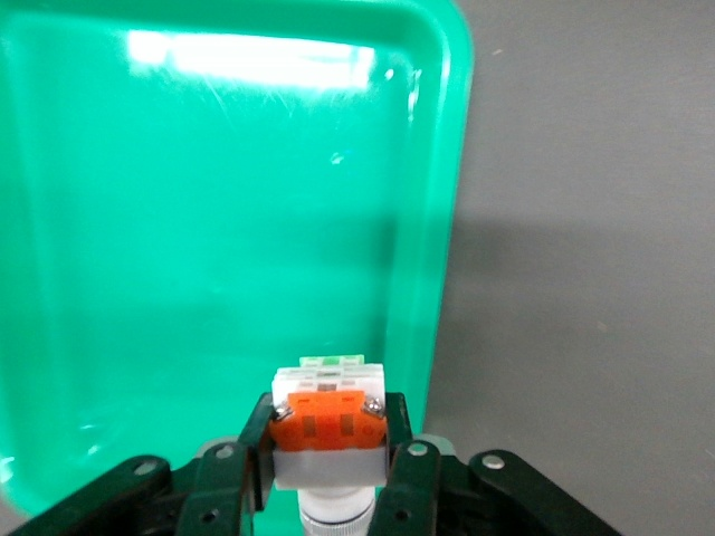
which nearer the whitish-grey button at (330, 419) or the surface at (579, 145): the whitish-grey button at (330, 419)
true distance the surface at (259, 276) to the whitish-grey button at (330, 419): 15 cm
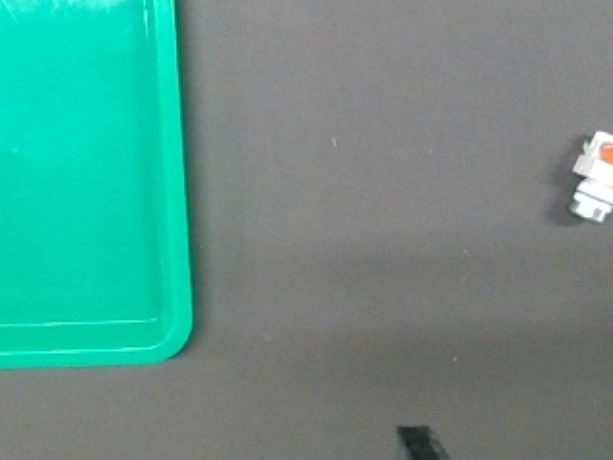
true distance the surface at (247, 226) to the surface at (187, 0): 17 cm
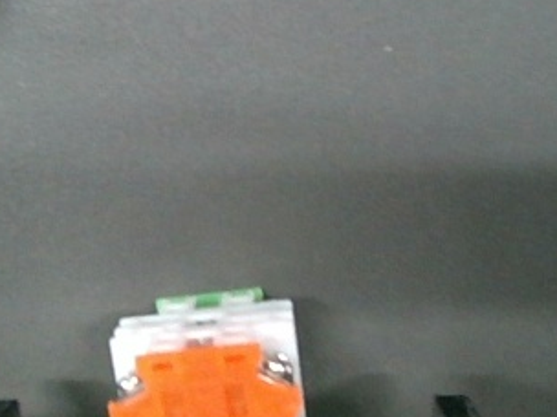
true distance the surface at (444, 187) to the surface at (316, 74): 4 cm
